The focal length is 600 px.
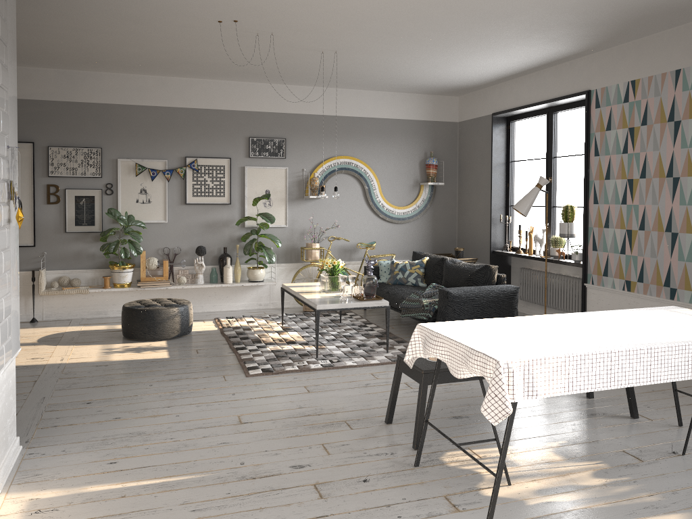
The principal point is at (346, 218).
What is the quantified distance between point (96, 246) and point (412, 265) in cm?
388

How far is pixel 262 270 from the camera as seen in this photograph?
7728 mm

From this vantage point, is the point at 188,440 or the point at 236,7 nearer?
the point at 188,440

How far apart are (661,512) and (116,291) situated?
6.33 m

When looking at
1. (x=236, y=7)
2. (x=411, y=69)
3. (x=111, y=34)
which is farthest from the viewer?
(x=411, y=69)

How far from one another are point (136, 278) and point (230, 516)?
5197 mm

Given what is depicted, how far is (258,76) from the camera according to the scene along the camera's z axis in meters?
7.49

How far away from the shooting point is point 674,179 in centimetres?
528

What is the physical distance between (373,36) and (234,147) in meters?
2.92

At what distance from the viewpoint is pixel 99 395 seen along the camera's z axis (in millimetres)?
4437

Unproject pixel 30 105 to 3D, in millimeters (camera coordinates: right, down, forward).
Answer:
(-3712, -1329, 7041)

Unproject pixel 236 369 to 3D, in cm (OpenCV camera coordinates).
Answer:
(-94, 130, 513)

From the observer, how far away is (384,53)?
20.5ft

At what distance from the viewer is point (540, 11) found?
4845 millimetres

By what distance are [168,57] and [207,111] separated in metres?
1.28

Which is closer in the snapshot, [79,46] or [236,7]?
[236,7]

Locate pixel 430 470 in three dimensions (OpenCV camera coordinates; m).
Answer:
(0.46, 1.37, 3.26)

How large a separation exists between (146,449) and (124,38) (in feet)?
12.9

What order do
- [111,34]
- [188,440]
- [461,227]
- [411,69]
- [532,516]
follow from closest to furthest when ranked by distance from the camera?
[532,516], [188,440], [111,34], [411,69], [461,227]

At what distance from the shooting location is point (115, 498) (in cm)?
293

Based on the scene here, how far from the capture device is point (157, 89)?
7.50 m

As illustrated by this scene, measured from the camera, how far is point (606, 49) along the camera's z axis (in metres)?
6.04

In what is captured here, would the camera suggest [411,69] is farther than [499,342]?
Yes
